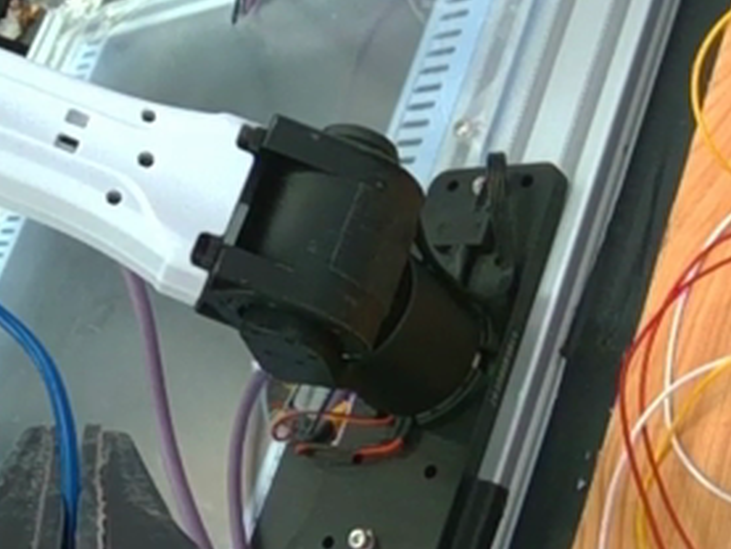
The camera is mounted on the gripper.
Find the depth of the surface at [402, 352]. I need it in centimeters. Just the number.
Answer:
47.2
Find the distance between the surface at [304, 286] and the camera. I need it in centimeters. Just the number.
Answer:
41.5
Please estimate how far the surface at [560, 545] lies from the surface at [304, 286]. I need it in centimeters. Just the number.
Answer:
14.9
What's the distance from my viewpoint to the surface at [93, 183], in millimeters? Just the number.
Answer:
412
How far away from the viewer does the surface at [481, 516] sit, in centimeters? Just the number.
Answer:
48.4
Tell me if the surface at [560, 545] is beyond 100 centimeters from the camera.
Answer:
Nope.
